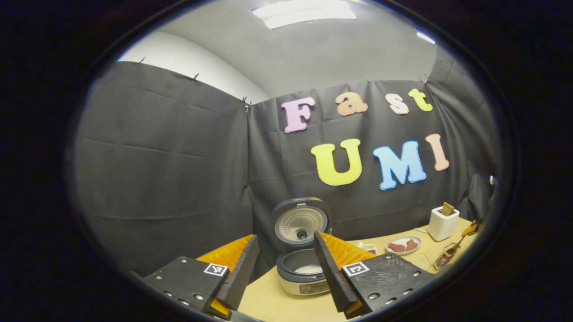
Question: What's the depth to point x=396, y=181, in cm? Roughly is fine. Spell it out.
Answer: Seventy-five centimetres

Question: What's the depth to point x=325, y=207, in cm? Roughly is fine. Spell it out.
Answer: Fifty-two centimetres

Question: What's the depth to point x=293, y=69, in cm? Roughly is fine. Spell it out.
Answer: Two hundred twenty-four centimetres

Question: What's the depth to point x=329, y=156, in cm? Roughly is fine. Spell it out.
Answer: Ninety-eight centimetres

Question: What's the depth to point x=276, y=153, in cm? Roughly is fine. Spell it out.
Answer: One hundred seventeen centimetres

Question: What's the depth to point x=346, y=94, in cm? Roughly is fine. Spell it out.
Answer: One hundred five centimetres

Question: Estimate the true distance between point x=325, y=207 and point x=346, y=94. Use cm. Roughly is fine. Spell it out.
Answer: One hundred ten centimetres

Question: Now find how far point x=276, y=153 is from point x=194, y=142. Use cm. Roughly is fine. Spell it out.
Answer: Sixty-six centimetres

